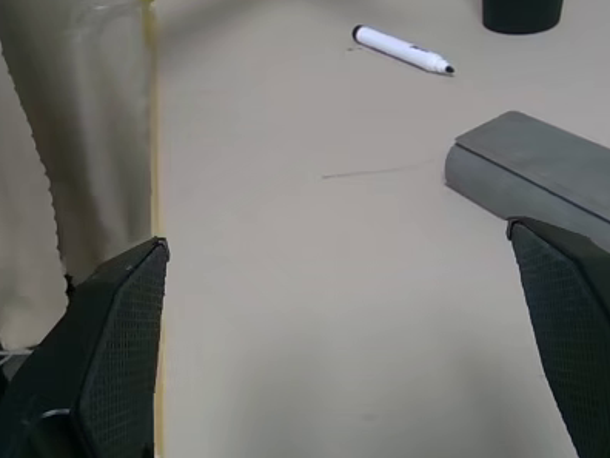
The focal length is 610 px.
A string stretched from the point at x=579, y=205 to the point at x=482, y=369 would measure 0.09 metres.
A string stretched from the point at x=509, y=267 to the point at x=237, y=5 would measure 0.48 metres.
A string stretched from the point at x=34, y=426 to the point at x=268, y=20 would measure 0.57 metres.
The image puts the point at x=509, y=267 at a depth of 0.28 metres.
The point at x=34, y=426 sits 0.08 metres from the camera.
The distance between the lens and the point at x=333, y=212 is 0.33 metres.
